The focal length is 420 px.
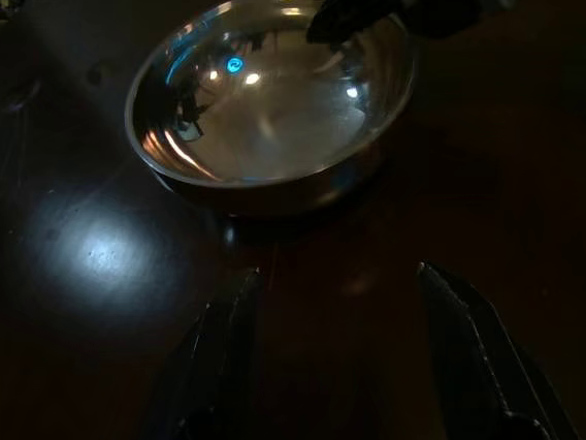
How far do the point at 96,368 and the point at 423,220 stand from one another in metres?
0.195

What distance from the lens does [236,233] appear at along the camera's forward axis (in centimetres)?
25.4

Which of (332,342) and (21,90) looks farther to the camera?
(21,90)

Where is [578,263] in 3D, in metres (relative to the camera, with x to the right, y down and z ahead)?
(0.138, 0.021, 0.199)

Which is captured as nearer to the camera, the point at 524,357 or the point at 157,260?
the point at 524,357

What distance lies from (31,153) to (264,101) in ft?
0.729

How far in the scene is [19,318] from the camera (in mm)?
260

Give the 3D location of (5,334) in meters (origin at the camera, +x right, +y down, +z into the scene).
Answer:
(-0.174, 0.069, 0.255)

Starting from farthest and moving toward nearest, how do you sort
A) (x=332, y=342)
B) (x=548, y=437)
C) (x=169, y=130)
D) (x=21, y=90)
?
(x=21, y=90), (x=169, y=130), (x=332, y=342), (x=548, y=437)

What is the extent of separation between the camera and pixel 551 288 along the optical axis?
195 mm

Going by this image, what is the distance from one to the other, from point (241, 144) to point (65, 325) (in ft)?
0.508

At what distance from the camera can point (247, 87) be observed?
301mm

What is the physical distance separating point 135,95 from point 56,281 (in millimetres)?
129

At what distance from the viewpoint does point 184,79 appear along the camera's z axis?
0.948 feet

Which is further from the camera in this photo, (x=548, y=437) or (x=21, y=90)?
(x=21, y=90)

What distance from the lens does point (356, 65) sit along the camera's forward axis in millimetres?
277

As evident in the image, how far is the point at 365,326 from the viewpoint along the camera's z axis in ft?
0.664

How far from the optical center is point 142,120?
0.855ft

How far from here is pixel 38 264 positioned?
0.284 metres

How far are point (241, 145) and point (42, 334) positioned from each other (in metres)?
0.167

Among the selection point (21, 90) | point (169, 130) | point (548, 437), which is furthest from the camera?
point (21, 90)

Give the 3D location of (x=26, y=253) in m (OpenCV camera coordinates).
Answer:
(-0.185, 0.023, 0.294)
